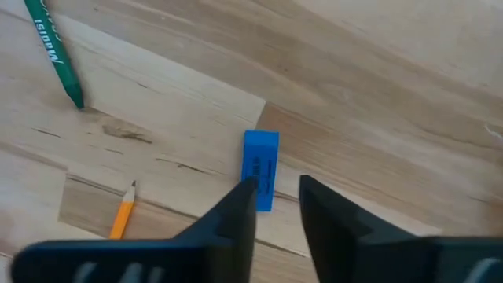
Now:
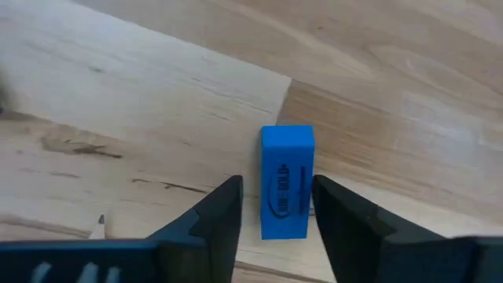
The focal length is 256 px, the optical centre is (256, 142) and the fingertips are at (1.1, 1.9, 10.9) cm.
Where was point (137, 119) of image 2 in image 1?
[165, 119]
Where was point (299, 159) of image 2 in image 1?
[268, 154]
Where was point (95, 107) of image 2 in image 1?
[139, 109]
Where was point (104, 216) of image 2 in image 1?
[136, 181]
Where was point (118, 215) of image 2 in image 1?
[145, 182]
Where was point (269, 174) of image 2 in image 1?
[247, 163]
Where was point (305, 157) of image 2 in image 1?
[272, 154]
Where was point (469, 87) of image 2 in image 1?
[388, 116]
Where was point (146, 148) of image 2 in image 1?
[168, 138]
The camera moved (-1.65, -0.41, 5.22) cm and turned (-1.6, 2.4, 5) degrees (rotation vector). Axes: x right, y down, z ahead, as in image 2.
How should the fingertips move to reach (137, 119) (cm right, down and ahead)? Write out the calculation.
Same point in image 1: (165, 119)
Lens distortion: small, but the point shifts too little to triangulate reliably
Depth ≈ 10.1 cm
Right of the camera = (x - centre x) * depth / focal length = (137 - 256) * 10.1 / 256 = -4.7 cm
Down from the camera = (y - centre y) * depth / focal length = (119 - 142) * 10.1 / 256 = -0.9 cm
From the fingertips = (right, down, depth) - fingertips = (-4.7, -0.9, 10.1) - (1.1, 1.9, 10.9) = (-5.8, -2.8, -0.8) cm
Would closing now pinch that exact spot? no
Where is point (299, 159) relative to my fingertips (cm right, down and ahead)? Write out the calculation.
Same point in image 1: (268, 154)
Lens distortion: small
Corrected for the turn = (268, 154) rotated by (1.6, -2.4, -5) degrees = (258, 146)
Shift in x = 258 - 299 = -41 px
Pixels from centre = 258 - 256 = 2 px
Depth = (focal length * move right - pixels from centre * move ahead) / shift = (256 * (-1.65) - 2 * 5.22) / (-41) = (-422.4 - 10.44) / (-41) = -432.84 / (-41) = 10.6 cm
Right of the camera = (x - centre x) * depth / focal length = (299 - 256) * 10.6 / 256 = 1.8 cm
Down from the camera = (y - centre y) * depth / focal length = (159 - 142) * 10.6 / 256 = 0.7 cm
From the fingertips = (right, down, depth) - fingertips = (1.8, 0.7, 10.6) - (1.1, 1.9, 10.9) = (0.7, -1.2, -0.3) cm
Would closing now pinch that exact spot? maybe
